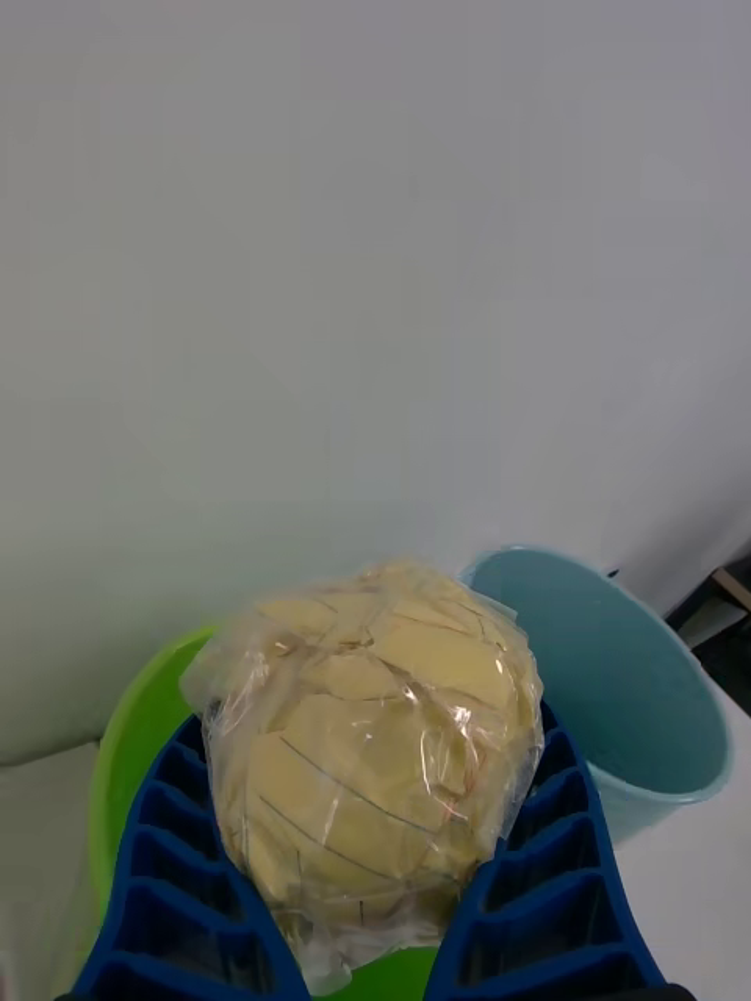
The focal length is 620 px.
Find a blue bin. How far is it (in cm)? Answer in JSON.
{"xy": [645, 721], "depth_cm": 37.9}
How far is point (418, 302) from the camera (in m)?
0.31
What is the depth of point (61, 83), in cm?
17.2
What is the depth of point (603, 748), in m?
0.40
